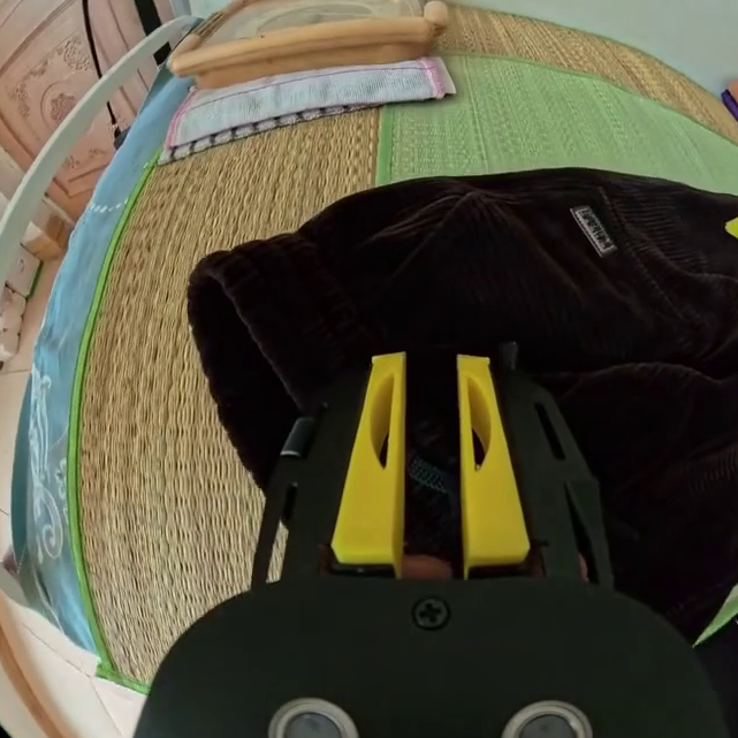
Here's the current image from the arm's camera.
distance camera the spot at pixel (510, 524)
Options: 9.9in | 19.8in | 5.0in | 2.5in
2.5in
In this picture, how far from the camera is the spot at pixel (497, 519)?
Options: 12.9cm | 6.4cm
6.4cm
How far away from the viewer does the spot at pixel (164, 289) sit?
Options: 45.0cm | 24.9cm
24.9cm
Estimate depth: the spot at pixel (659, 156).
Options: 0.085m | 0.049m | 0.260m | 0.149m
0.260m
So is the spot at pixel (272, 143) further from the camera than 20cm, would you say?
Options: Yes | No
Yes
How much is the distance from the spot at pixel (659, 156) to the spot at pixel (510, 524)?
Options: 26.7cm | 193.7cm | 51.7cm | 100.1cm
51.7cm
